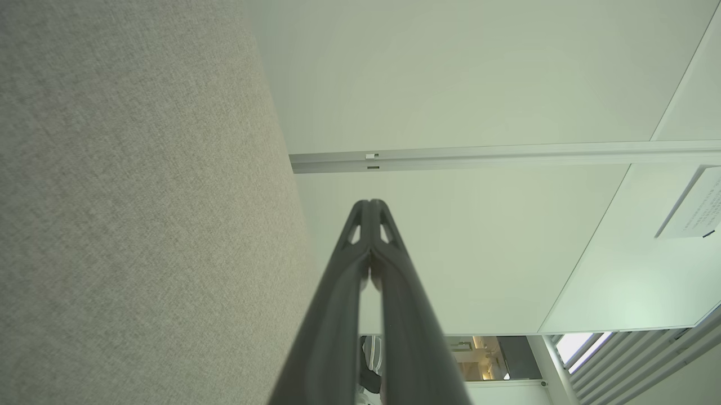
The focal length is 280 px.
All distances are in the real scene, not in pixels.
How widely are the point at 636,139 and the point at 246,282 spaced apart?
0.961 meters

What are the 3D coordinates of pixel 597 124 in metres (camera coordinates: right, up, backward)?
(0.597, 0.173, -0.675)

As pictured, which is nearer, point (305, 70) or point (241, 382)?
point (241, 382)

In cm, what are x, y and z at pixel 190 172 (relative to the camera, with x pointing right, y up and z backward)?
(-12.7, 1.5, -20.4)

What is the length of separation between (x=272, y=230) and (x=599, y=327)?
1.681 metres

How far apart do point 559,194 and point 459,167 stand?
339mm

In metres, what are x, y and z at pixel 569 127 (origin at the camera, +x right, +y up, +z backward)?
(0.530, 0.167, -0.685)

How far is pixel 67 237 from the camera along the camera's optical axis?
0.123 m

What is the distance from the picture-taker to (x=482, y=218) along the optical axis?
0.910 m

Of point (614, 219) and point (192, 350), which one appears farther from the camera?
point (614, 219)

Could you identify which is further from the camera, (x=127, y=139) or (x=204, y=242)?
(x=204, y=242)

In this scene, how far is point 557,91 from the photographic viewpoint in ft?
2.085

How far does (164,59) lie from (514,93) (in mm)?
697

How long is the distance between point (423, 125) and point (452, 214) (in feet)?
1.119

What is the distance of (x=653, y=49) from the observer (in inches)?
22.13

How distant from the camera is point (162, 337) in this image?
0.575 feet

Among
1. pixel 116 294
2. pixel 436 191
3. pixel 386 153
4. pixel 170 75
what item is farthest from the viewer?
pixel 436 191

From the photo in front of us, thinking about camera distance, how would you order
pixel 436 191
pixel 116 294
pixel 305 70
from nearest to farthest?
1. pixel 116 294
2. pixel 305 70
3. pixel 436 191

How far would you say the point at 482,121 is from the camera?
696mm

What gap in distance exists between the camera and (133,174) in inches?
6.20

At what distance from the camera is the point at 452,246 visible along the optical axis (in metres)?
0.999

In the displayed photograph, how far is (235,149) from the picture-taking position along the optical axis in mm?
266

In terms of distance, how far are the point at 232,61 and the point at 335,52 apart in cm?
40.4
